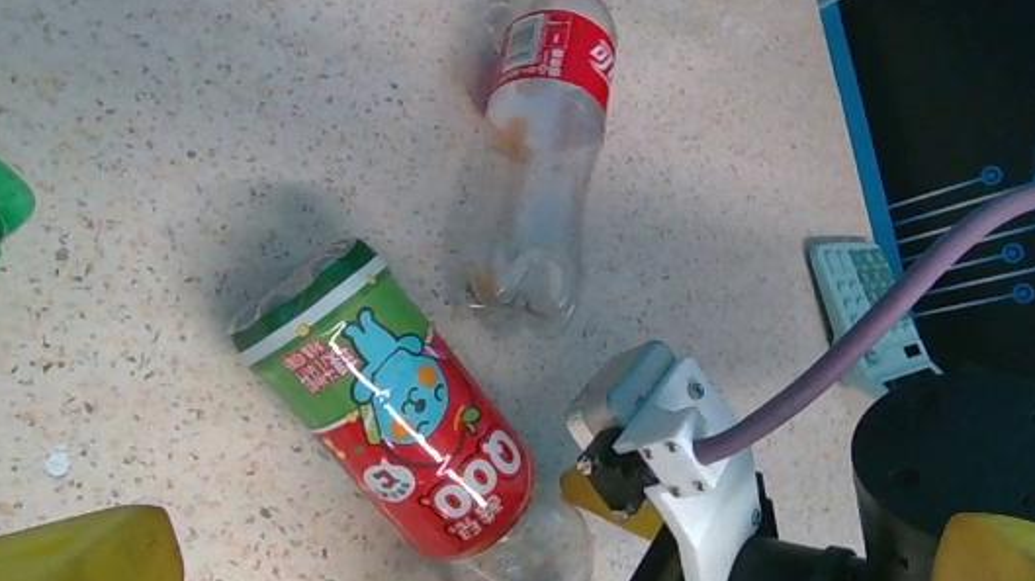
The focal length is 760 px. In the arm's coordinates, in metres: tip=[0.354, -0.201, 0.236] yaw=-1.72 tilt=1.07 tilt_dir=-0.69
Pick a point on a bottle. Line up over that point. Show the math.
Bottle: at (554, 69)
Spot straight below the gripper: (96, 559)
Error right in the image ≈ 0.143 m
Error up in the image ≈ 0.230 m
Image right, in the arm's axes = (cos(yaw), sin(yaw)) = (cos(-1.72), sin(-1.72)) = (-0.149, -0.989)
Image up, in the arm's axes = (-sin(yaw), cos(yaw)) = (0.989, -0.149)
Move = error right · image right + error up · image up = 0.143 · (-0.149, -0.989) + 0.230 · (0.989, -0.149) = (0.206, -0.176) m
Target = tip + move = (0.354, -0.201) + (0.206, -0.176) = (0.560, -0.377) m
Distance to move = √(0.206² + (-0.176)²) = 0.271 m
Lined up to begin with (within 0.02 m)? 0.271 ≥ 0.02, so no
